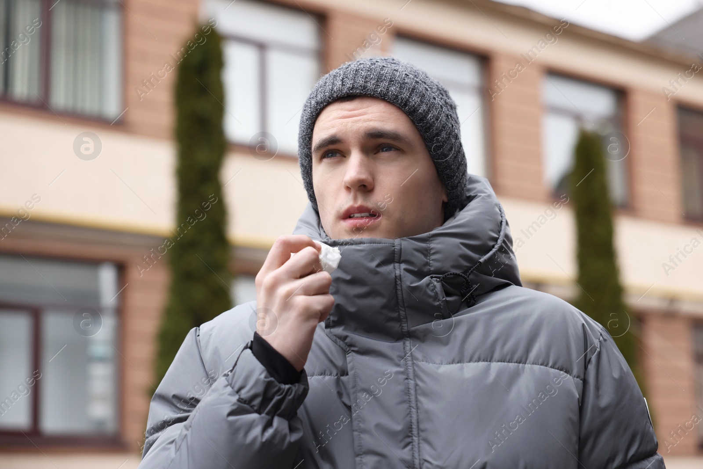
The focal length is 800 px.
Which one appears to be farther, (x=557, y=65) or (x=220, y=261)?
(x=557, y=65)

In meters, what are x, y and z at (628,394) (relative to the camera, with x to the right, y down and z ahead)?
(0.57, 0.33, 1.63)

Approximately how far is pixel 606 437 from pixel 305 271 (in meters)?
0.68

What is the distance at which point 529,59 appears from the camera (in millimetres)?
12680

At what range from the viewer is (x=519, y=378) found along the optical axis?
1.61m

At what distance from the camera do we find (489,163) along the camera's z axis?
40.9 ft

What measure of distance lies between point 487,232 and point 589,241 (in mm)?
10707

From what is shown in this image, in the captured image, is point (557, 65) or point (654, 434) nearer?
point (654, 434)

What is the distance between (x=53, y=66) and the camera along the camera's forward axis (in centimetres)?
930

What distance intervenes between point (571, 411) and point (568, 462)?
100 mm

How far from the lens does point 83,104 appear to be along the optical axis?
9.39 meters

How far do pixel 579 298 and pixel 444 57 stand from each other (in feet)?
13.8

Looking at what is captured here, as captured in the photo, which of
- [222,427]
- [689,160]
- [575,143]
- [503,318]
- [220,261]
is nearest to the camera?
[222,427]

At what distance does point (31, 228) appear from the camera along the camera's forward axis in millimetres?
8500

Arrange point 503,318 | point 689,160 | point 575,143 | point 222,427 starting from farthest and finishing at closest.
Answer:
point 689,160 → point 575,143 → point 503,318 → point 222,427

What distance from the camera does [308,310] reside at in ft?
4.87

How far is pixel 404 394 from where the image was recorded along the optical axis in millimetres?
1569

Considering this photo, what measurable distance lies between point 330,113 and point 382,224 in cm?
33

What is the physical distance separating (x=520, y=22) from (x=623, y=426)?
1193 centimetres

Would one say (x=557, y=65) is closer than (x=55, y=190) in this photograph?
No

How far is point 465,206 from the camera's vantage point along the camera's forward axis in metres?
2.00

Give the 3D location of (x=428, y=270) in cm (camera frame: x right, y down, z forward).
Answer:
(17, 8, 171)

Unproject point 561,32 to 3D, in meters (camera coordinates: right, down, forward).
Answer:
(3.48, -3.35, 13.19)
